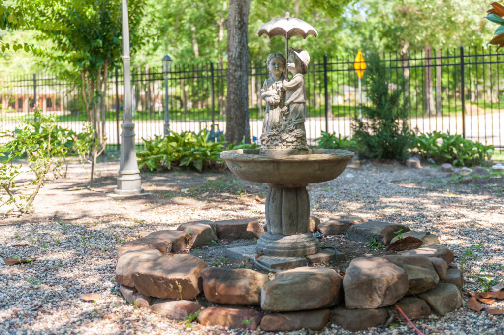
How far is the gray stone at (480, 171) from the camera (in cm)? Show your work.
Edges: (473, 169), (489, 172)
Physical size ≈ 32.7 cm
Size in the image = √((489 - 473)² + (172 - 169)²) = 16 px
Focal length ≈ 500 px
Distance from the camera = focal length × physical size / size in the image = 500 × 32.7 / 16 = 1021.9 cm
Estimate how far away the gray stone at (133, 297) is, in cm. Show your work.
Edges: (119, 287), (150, 305)
Physical size ≈ 28.5 cm
Size in the image = √((150 - 119)² + (305 - 287)²) = 36 px
Distance from the camera = focal length × physical size / size in the image = 500 × 28.5 / 36 = 395.8 cm
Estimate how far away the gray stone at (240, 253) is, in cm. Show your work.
Edges: (228, 255), (257, 251)
Physical size ≈ 28.2 cm
Size in the image = √((257 - 228)² + (255 - 251)²) = 29 px
Distance from the camera = focal length × physical size / size in the image = 500 × 28.2 / 29 = 486.2 cm
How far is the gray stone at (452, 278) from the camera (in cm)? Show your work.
Edges: (459, 268), (459, 289)
Physical size ≈ 17.0 cm
Size in the image = 289 - 268 = 21 px
Distance from the camera = focal length × physical size / size in the image = 500 × 17.0 / 21 = 404.8 cm
